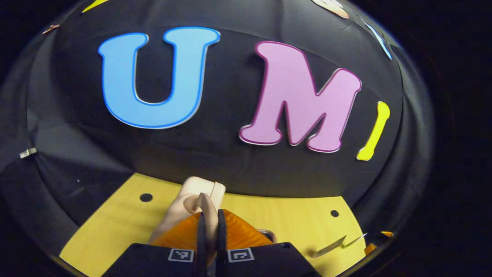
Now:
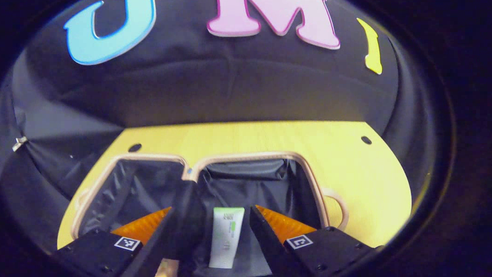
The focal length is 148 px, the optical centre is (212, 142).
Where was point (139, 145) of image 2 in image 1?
[150, 196]
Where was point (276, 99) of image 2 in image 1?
[270, 185]
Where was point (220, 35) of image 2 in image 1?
[246, 142]
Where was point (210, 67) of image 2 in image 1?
[229, 160]
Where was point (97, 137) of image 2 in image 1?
[107, 172]
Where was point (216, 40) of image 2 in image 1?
[242, 144]
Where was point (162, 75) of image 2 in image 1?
[188, 156]
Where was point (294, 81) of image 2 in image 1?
[289, 175]
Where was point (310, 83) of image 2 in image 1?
[302, 177]
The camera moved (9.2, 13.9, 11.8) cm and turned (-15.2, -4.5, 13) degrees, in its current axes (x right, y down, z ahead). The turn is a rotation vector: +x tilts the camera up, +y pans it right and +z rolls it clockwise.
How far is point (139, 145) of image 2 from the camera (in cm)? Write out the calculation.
In image 1: (150, 196)
Lens distortion: too large to triangulate
Depth by eye ≈ 49.3 cm
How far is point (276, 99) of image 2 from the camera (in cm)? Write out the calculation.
In image 1: (270, 185)
Lens distortion: too large to triangulate
Depth by eye ≈ 40.6 cm
